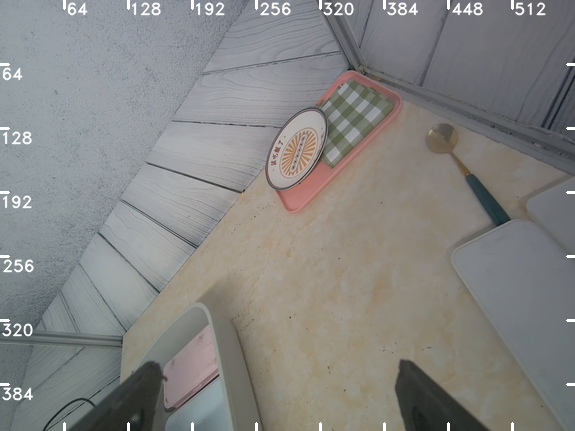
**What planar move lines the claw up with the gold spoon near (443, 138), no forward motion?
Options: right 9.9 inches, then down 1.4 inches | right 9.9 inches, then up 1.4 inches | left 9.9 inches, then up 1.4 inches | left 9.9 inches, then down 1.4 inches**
right 9.9 inches, then up 1.4 inches

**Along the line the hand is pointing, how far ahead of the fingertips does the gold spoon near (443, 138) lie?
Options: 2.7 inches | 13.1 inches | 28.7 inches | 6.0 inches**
13.1 inches

